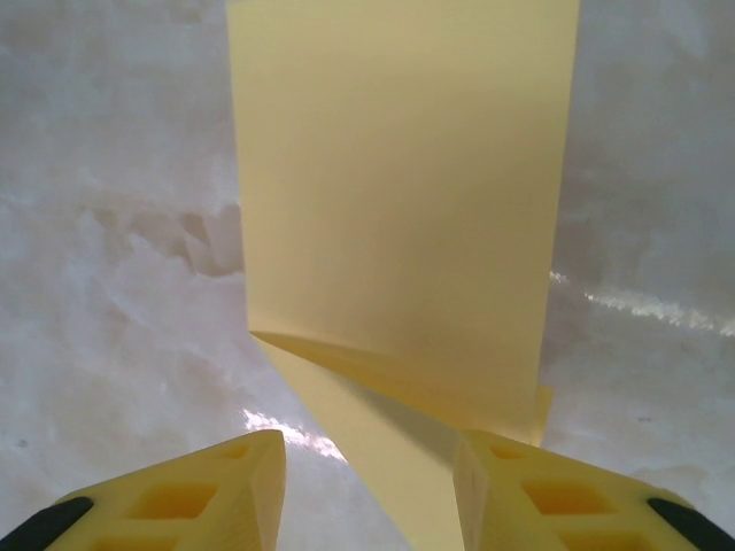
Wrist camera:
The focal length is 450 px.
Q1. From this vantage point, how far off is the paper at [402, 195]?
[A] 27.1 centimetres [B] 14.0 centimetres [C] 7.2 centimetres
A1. B

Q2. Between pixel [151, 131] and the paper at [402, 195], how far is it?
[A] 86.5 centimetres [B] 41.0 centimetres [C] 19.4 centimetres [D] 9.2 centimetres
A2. D

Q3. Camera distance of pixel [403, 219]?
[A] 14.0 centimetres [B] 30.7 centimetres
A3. A

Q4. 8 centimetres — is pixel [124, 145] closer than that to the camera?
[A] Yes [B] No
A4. B

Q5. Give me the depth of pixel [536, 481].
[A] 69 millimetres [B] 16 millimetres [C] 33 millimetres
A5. A

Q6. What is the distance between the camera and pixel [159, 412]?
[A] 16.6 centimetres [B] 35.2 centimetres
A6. A

